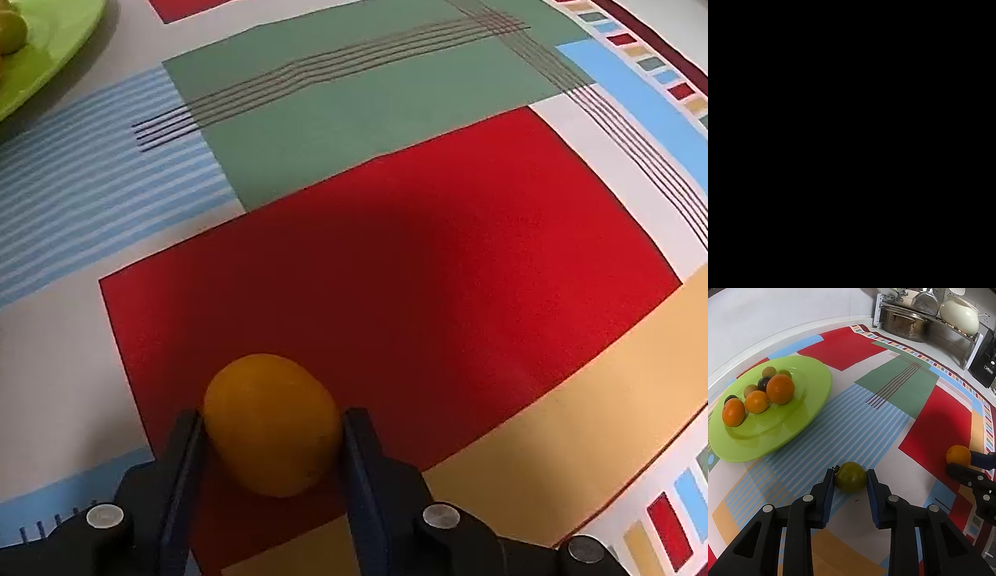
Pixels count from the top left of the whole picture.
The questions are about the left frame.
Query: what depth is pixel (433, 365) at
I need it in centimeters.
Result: 14.1 centimeters
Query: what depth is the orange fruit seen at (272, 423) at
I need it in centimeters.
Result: 10.4 centimeters
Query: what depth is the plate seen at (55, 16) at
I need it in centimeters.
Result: 22.1 centimeters
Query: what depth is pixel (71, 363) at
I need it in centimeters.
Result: 13.4 centimeters
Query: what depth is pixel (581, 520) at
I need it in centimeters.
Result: 11.9 centimeters
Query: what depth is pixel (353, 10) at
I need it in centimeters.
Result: 23.4 centimeters
